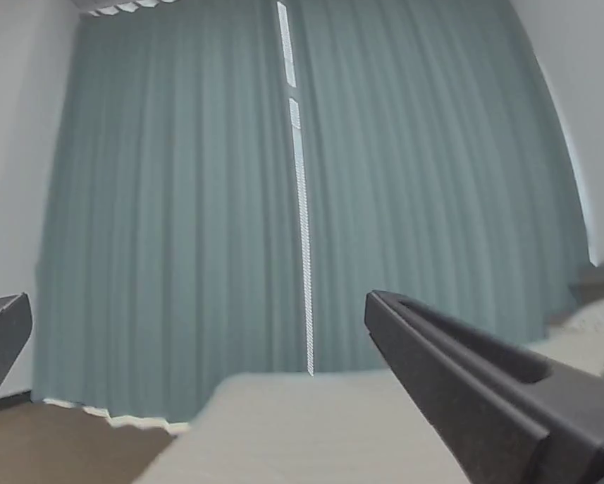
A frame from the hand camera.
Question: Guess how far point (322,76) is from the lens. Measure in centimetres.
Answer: 212 centimetres.

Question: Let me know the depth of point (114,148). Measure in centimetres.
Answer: 205 centimetres.

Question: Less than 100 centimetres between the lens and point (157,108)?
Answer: No.

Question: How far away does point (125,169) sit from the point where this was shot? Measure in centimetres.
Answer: 204 centimetres.

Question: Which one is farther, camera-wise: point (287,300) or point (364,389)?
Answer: Point (287,300).

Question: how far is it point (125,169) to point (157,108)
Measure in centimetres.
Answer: 45 centimetres.

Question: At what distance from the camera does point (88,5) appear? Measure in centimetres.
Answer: 209 centimetres.

